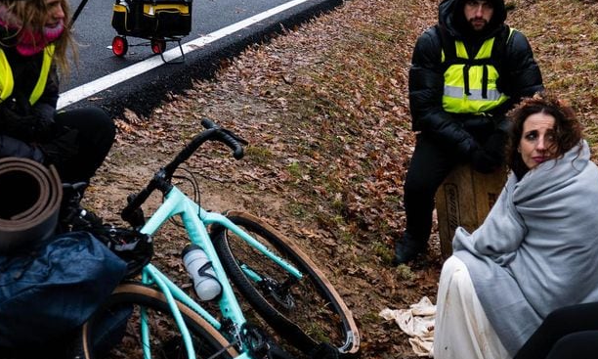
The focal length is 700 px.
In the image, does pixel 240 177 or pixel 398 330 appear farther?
pixel 240 177

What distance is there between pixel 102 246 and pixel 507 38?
3385 mm

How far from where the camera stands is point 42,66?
3.70 meters

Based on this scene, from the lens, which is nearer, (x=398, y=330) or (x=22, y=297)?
(x=22, y=297)

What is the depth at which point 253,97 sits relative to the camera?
24.5ft

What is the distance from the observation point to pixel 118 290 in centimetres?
326

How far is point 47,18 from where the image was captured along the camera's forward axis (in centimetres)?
340

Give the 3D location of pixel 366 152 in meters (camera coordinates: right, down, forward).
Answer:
(0.75, -0.30, 7.66)

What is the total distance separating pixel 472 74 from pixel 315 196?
70.3 inches

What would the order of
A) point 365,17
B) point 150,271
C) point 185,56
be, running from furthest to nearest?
point 365,17 > point 185,56 > point 150,271

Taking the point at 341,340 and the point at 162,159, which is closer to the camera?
the point at 341,340

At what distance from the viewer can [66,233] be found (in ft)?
10.2

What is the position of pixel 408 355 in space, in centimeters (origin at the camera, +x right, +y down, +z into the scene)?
(72, 116, 458)

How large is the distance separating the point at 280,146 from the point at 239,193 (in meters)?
1.15

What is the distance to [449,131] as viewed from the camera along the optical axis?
201 inches

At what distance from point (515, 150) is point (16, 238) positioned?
2636 millimetres

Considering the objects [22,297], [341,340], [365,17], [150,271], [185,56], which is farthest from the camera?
[365,17]

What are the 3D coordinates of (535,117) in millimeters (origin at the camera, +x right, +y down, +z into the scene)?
(1333, -346, 3830)

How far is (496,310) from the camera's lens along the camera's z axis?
3.58m

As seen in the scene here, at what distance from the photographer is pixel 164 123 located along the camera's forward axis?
6.29 m

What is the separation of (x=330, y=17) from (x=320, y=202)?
23.9ft

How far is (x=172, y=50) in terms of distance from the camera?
8.08 meters

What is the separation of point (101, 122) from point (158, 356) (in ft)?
4.52
